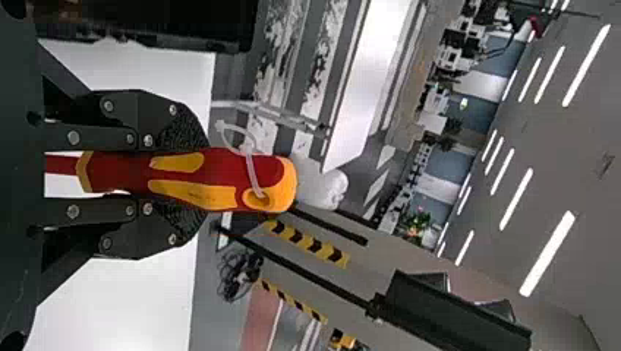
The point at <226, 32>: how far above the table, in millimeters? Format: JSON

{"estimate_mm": 109}

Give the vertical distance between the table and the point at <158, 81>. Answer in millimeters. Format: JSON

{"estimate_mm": 0}

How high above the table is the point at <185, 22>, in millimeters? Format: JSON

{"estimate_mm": 38}

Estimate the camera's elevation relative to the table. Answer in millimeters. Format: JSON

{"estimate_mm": 406}

